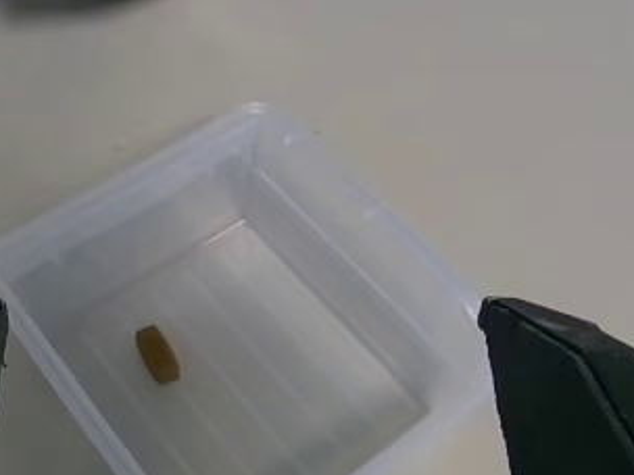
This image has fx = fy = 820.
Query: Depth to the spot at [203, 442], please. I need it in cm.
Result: around 23.8cm
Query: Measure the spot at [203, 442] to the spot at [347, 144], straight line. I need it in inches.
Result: around 5.2in
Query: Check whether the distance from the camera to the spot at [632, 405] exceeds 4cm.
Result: yes
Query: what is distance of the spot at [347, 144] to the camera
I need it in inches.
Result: around 12.5in
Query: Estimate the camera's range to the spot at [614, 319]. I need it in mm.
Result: around 284mm
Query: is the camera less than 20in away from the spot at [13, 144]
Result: yes
